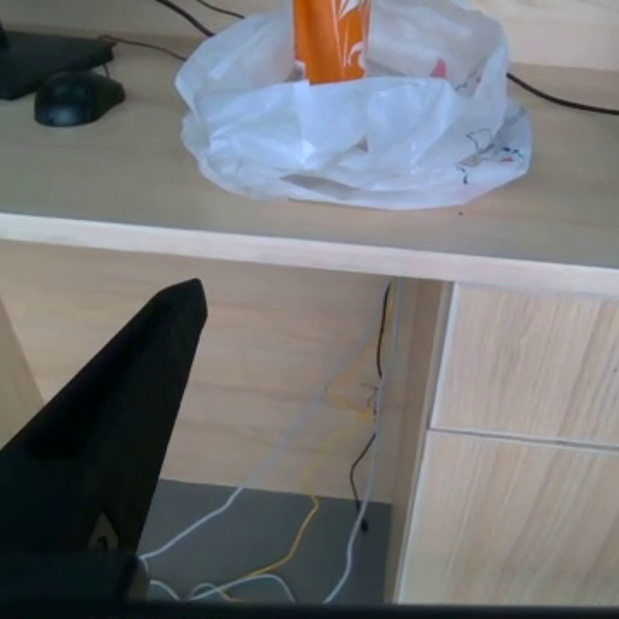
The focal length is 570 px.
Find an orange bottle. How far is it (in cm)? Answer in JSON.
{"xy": [324, 59], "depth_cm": 44.3}
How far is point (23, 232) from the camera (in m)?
0.346
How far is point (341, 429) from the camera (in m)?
1.134
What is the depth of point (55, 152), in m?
0.423
